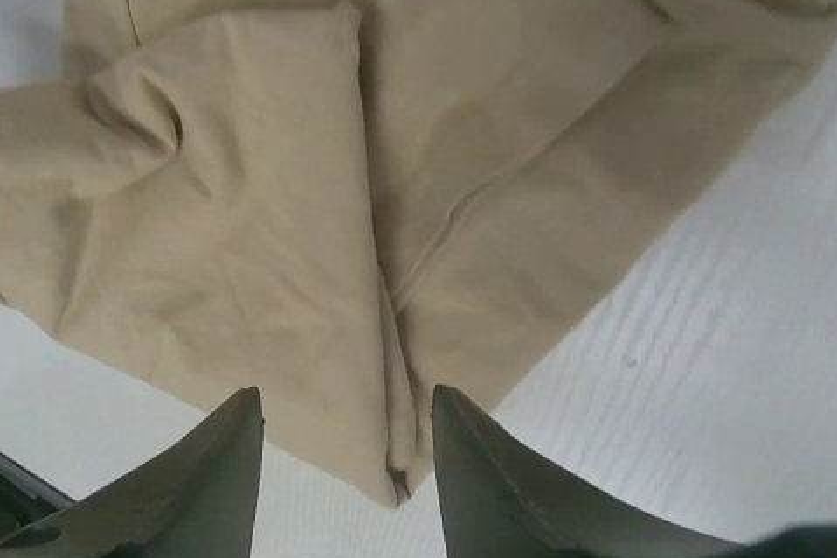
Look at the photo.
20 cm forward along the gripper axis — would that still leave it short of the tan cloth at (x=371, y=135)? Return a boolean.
false
